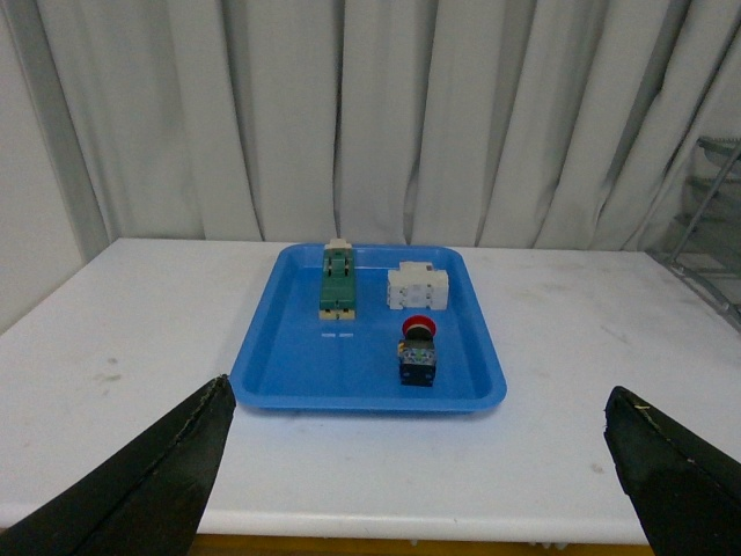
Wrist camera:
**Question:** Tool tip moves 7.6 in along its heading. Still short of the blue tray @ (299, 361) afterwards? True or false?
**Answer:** True.

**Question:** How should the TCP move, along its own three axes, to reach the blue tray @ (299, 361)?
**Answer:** 8.6 cm left, 25.6 cm down and 31.9 cm forward.

